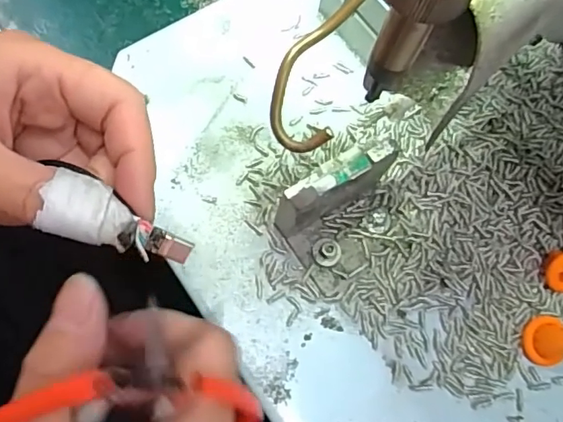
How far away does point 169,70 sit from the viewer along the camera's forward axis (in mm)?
256

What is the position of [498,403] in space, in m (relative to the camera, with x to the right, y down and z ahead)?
(0.088, 0.078, 0.222)

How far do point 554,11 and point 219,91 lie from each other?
0.153 metres

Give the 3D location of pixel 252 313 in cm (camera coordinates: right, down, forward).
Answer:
(-1.2, 4.3, 22.2)

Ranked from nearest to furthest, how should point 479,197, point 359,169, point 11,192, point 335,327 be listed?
point 11,192 → point 359,169 → point 335,327 → point 479,197

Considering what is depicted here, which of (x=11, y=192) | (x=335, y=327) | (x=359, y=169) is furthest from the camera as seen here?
(x=335, y=327)

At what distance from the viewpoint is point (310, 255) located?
230 millimetres

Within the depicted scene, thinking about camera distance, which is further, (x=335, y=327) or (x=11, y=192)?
(x=335, y=327)

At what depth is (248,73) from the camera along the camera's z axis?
26.2 centimetres

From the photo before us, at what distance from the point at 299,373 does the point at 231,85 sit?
137 mm

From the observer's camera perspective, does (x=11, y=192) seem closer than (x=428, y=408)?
Yes

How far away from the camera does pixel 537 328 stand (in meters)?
0.228

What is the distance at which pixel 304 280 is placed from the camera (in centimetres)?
22.9

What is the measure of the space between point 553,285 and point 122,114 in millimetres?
193

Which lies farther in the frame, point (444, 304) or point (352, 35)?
point (352, 35)

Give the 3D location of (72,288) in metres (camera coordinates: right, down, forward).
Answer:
(-0.060, 0.022, 0.150)

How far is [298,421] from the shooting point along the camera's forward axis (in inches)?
8.27

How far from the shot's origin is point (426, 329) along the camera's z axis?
0.747 ft

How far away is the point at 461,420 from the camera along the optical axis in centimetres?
21.8

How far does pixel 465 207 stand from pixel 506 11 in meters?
0.121

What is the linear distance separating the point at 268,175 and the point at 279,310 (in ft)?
0.203

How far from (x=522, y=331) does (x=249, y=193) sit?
0.428ft

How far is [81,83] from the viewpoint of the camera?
6.56 inches
